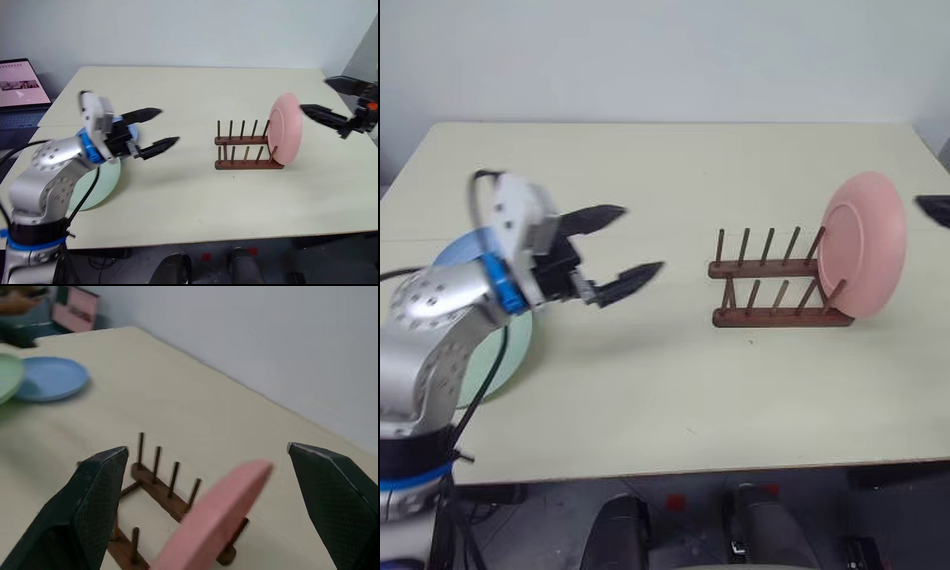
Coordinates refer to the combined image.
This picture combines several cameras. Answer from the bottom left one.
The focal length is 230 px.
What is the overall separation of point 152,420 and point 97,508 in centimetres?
41.0

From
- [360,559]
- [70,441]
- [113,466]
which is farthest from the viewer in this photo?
[70,441]

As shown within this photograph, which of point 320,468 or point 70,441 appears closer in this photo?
point 320,468

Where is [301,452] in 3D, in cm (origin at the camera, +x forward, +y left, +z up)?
(9.2, -4.7, -1.0)

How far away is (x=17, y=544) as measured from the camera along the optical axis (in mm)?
54

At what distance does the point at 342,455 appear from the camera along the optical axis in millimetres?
76

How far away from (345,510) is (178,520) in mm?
279

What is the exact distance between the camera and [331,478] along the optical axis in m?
0.072

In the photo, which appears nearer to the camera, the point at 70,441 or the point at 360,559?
the point at 360,559

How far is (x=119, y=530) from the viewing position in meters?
0.292

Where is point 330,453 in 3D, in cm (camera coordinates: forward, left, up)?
(7.9, -5.0, -0.9)

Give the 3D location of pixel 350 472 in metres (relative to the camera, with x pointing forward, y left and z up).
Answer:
(0.068, -0.050, -0.014)

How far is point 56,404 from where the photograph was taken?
1.535 feet

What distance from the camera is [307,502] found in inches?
3.48

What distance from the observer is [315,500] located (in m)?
0.082

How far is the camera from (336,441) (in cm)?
54.7

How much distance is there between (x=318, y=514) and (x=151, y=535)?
0.262 meters

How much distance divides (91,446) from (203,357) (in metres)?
0.527

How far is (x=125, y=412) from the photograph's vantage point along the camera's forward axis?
48.0 centimetres

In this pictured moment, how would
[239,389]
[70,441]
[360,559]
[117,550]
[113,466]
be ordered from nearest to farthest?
[360,559], [113,466], [117,550], [70,441], [239,389]

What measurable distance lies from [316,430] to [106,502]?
1.995ft

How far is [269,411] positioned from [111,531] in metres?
0.575
